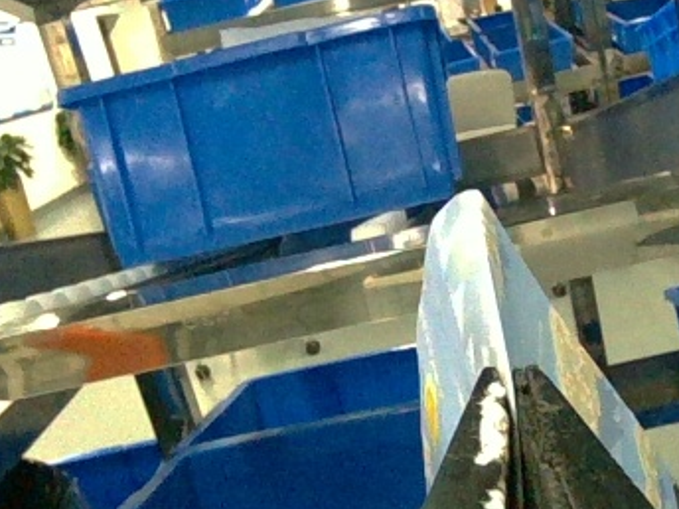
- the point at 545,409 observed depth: 8.6 centimeters
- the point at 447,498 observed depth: 7.5 centimeters
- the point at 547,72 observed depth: 107.3 centimeters
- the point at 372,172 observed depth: 72.7 centimeters
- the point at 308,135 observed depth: 72.9 centimeters
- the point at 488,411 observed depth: 8.6 centimeters
